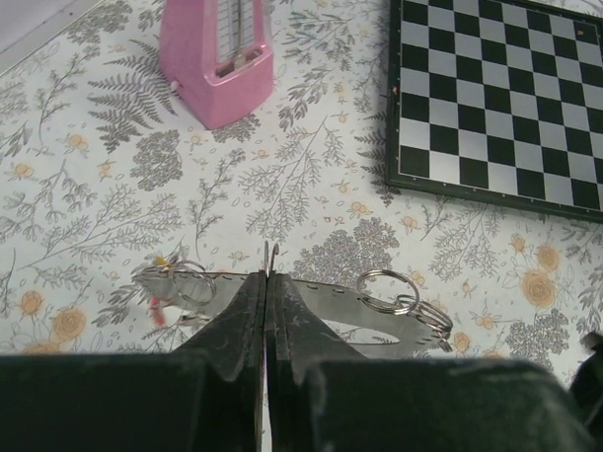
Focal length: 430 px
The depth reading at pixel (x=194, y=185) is 43.5cm.
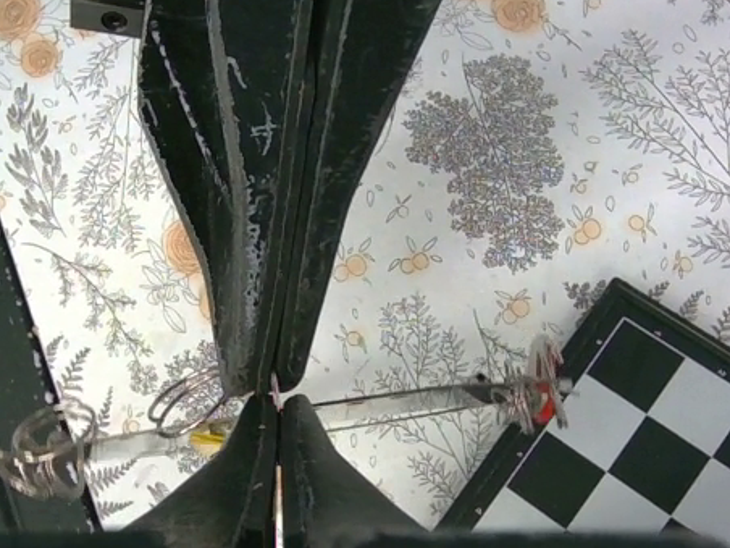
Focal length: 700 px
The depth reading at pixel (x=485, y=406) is 38.9cm.
